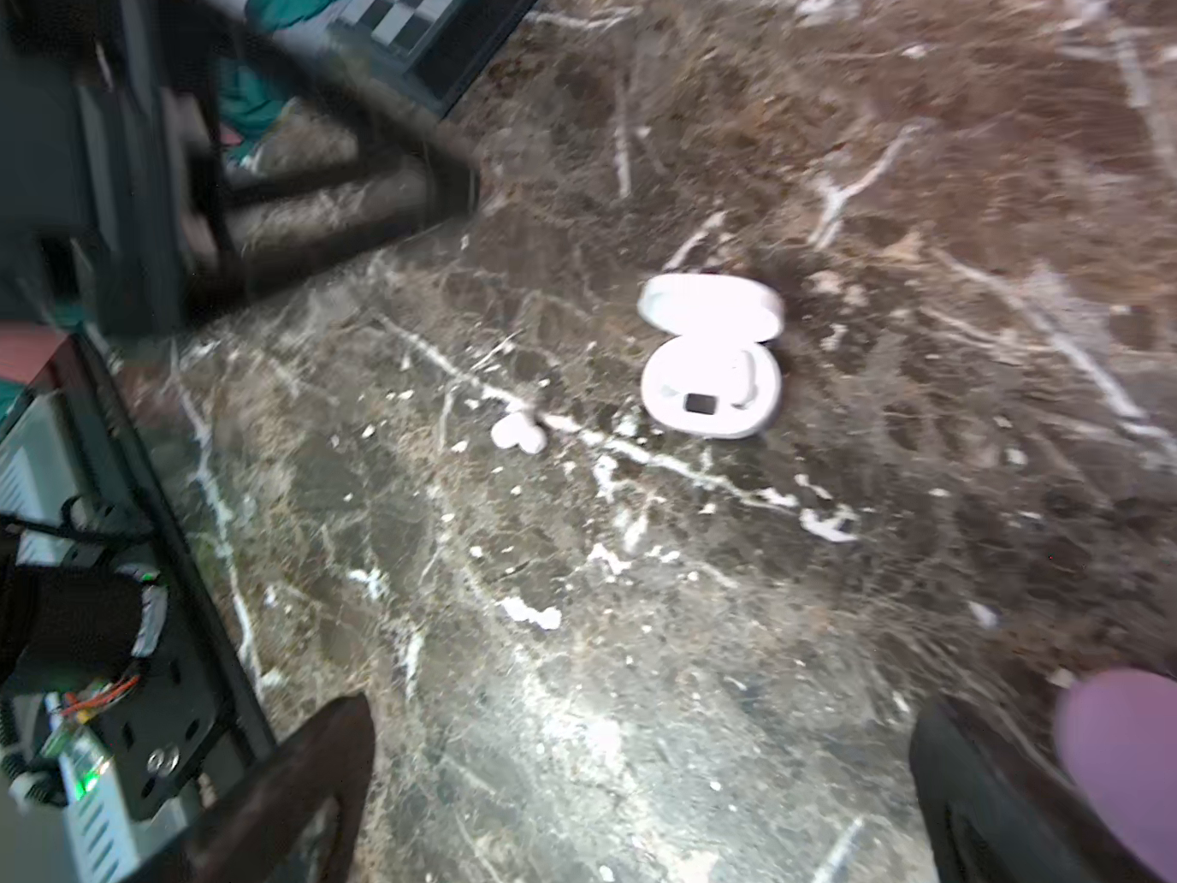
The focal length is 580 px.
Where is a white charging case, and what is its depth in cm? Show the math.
Position in the image: (709, 375)
Edge pixels: (711, 274), (711, 436)
Apparent span = 436 - 274 = 162 px
Actual span ≈ 6.3 cm
Distance from the camera = focal length × actual span / apparent span = 580 × 6.3 / 162 = 22.6 cm
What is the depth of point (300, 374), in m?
0.380
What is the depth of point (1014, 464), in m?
0.211
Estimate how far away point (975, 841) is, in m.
0.076
